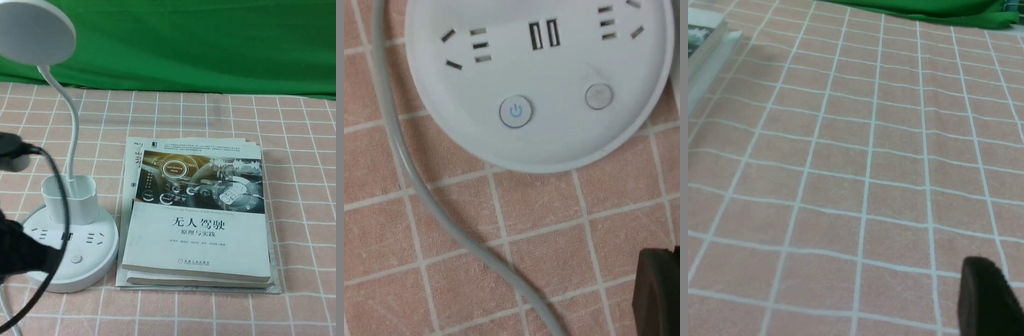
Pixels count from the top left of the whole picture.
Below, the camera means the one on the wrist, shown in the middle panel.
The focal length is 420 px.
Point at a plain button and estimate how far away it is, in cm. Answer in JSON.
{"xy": [599, 96], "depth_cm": 22.5}
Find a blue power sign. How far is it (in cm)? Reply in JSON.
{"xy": [515, 112], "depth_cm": 21.9}
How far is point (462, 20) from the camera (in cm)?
21.7
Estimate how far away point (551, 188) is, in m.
0.252
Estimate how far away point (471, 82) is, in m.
0.218
